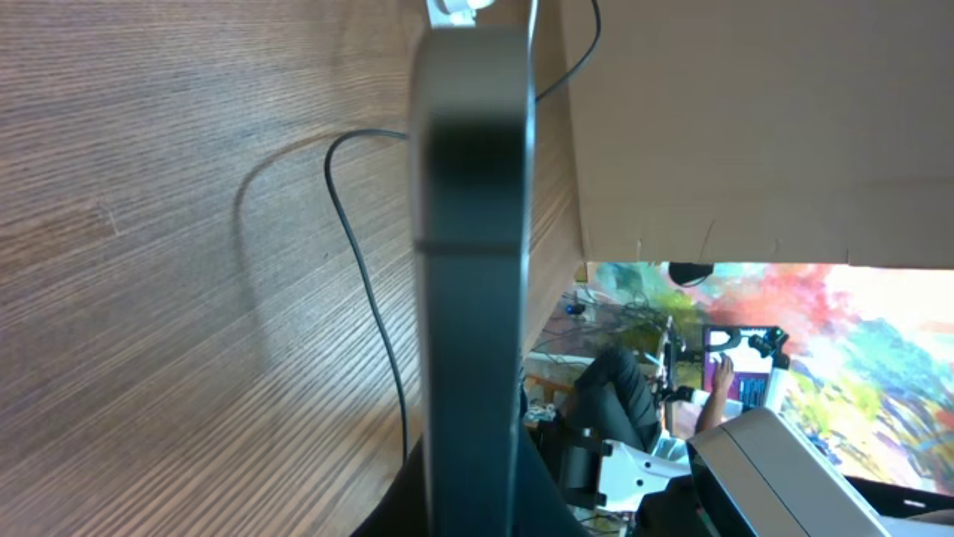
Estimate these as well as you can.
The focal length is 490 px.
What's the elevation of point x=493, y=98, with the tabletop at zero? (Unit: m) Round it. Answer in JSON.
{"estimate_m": 0.25}

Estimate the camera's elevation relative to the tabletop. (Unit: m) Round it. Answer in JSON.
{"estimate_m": 0.27}

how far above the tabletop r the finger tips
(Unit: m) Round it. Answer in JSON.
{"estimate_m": 0.23}

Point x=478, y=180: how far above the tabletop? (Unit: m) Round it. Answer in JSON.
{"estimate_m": 0.25}

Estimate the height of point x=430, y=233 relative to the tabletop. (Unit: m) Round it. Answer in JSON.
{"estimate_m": 0.24}

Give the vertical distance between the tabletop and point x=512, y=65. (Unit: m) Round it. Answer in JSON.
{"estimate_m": 0.25}

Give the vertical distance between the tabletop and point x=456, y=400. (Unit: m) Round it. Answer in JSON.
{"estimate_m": 0.24}

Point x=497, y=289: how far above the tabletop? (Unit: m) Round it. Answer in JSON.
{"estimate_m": 0.25}

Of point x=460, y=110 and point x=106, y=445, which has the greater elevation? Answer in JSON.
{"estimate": "point x=460, y=110"}

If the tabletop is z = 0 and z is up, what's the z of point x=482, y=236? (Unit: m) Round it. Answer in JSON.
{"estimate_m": 0.25}

